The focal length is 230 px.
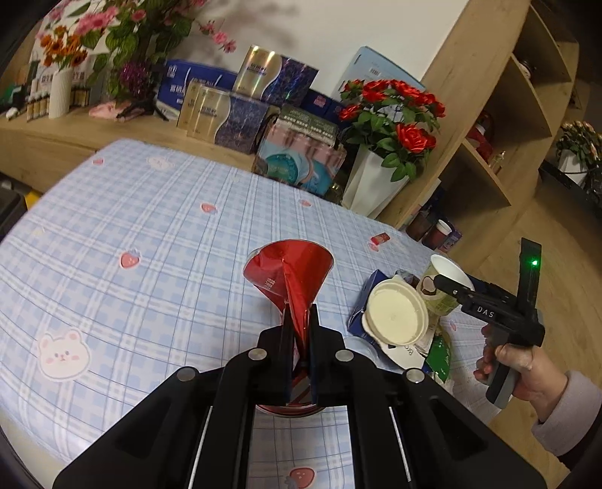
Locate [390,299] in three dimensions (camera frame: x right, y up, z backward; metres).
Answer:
(0.120, -0.066, -0.286)

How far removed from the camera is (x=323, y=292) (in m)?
0.331

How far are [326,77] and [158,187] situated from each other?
69.8 cm

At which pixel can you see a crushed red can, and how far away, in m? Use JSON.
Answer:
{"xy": [289, 267], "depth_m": 0.114}

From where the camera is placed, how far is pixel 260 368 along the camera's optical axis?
6.8 centimetres

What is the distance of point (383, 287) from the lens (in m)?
0.291

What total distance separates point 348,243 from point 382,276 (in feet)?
0.436

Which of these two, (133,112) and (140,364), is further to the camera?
(133,112)

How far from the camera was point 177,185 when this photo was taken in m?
0.358

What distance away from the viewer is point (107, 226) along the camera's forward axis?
23.0cm

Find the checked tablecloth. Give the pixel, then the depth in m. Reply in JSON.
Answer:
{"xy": [131, 225], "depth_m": 0.254}

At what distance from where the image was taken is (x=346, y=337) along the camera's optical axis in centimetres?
28.5

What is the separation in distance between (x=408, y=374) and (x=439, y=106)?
64.7cm

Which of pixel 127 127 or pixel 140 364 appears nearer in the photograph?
pixel 140 364

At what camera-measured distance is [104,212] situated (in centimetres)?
24.1

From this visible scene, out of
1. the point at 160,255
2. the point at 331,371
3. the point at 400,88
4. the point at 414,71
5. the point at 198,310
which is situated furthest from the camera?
the point at 414,71

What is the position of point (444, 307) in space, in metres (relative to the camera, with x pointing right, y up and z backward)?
(0.207, -0.082, -0.275)

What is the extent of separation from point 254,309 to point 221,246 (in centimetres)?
10.5

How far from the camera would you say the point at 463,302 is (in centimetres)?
21.1
